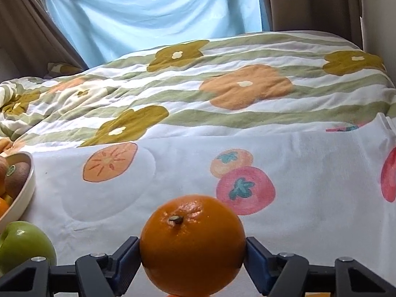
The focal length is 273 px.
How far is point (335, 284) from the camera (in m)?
0.073
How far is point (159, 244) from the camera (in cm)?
12.1
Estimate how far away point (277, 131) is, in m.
0.597
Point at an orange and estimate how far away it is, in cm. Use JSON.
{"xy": [192, 245], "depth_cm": 11.7}
